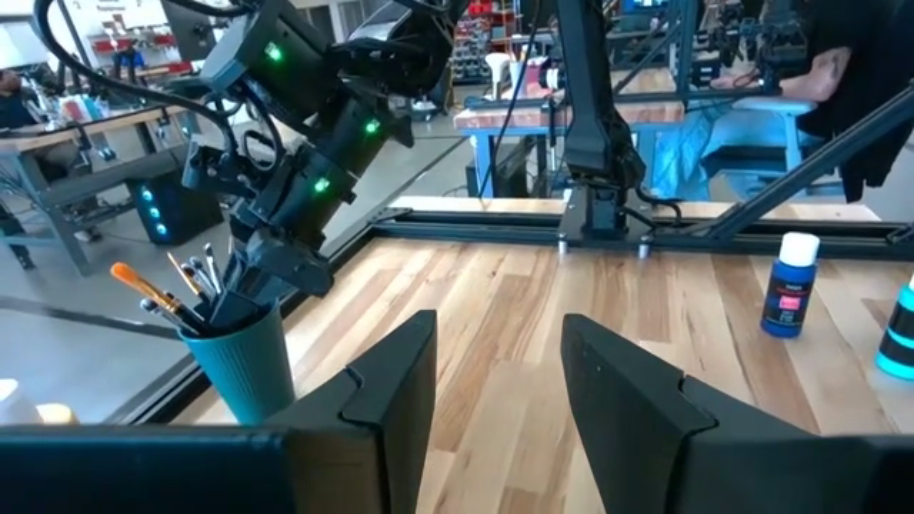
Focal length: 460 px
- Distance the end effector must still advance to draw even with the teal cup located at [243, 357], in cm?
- approximately 22.9 cm
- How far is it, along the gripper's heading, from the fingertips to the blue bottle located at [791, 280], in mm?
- approximately 291 mm
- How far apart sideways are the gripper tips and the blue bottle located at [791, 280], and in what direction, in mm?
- right 291 mm
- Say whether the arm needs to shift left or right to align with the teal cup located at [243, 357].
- left
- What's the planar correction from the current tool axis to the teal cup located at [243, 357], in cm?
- left 18.7 cm; down 14.7 cm
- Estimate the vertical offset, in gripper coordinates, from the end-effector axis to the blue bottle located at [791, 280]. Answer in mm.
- down 104 mm
